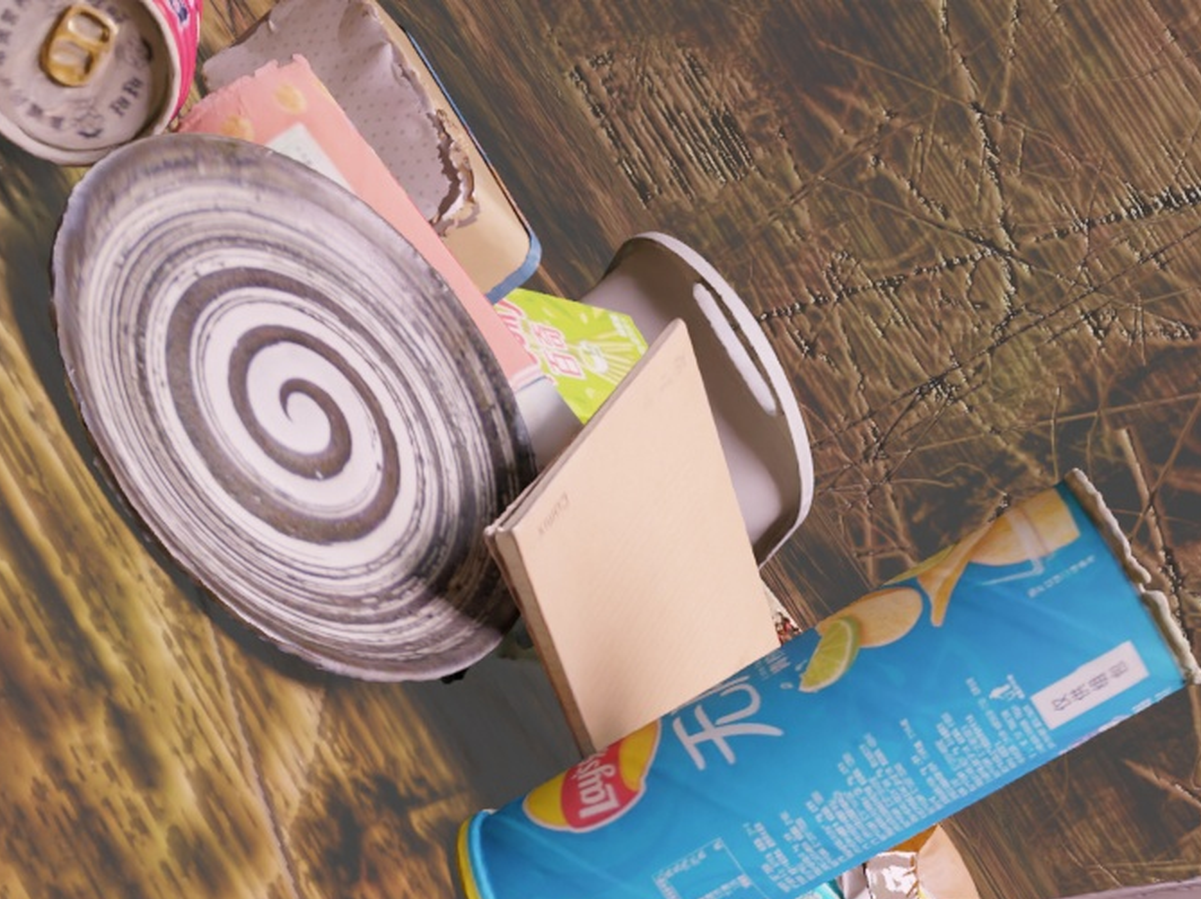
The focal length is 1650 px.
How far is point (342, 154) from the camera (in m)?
0.556
